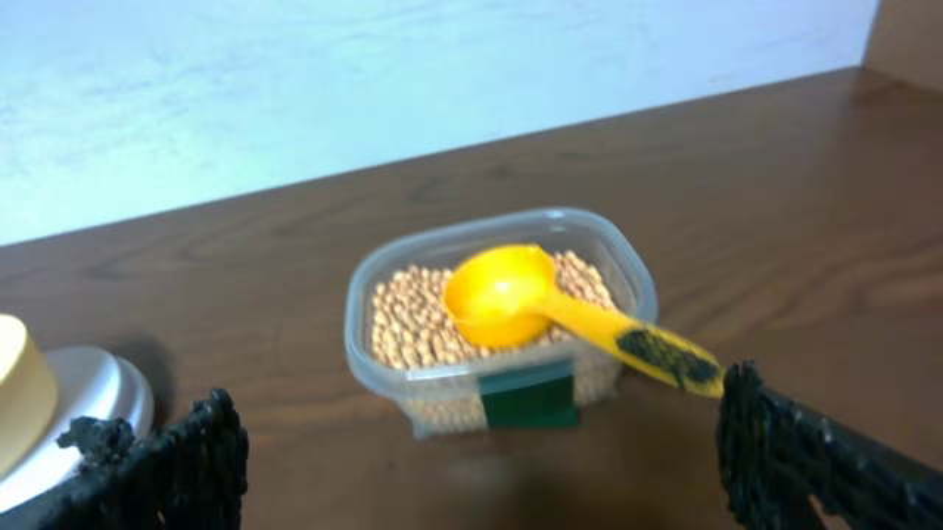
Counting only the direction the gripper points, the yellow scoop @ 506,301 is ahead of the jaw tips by 158 mm.
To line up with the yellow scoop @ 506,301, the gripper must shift right.
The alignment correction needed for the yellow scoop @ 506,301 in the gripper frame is 20 mm to the right and 57 mm down.
